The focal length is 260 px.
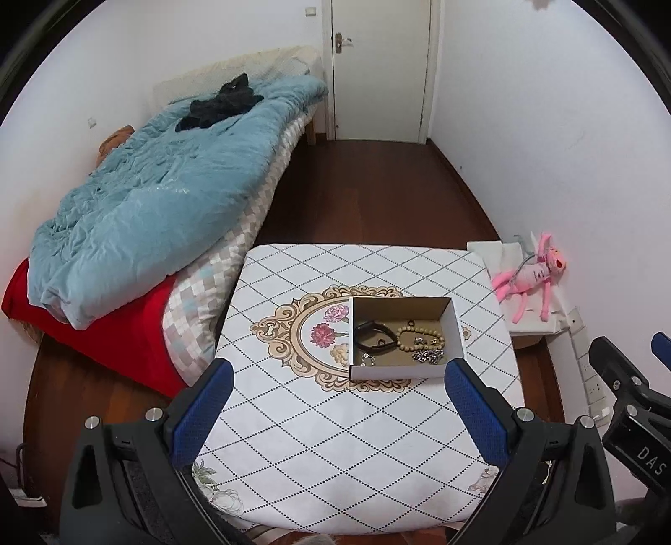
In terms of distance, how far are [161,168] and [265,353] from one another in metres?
0.855

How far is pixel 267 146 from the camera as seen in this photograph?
0.763 metres

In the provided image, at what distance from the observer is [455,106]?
139.9 cm

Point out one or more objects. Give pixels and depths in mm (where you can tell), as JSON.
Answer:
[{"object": "black band", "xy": [375, 336]}, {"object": "table", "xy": [335, 439], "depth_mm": 342}, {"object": "bed", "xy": [137, 209], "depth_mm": 422}, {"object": "small cardboard box", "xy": [401, 336], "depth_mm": 449}]

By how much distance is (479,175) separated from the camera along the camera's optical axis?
1293 millimetres

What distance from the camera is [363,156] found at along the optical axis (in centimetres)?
190.0

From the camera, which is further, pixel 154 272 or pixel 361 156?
pixel 361 156

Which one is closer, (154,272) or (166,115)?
(154,272)

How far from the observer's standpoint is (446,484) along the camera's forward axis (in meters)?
0.282

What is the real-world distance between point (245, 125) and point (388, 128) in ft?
5.417

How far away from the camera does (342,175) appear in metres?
1.681

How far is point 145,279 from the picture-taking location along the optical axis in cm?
40.5

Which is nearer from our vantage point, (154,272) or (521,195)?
(154,272)

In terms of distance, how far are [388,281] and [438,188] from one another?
1.395 meters

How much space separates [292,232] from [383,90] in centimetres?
158.6

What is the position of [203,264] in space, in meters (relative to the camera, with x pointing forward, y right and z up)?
(0.530, -0.304, 0.046)

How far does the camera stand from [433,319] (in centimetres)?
46.6

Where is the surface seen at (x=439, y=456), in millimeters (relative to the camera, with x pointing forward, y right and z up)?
(313, 160, -268)
